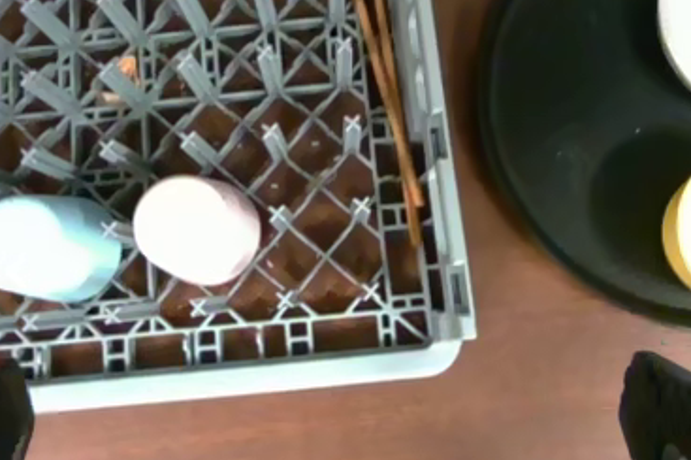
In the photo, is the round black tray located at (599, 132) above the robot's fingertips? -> Yes.
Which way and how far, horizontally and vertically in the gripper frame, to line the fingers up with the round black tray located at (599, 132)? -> Move the gripper 0.211 m to the right and 0.111 m down.
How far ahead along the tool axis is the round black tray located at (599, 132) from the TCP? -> 0.376 m.
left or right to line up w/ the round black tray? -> Confirmed: right.
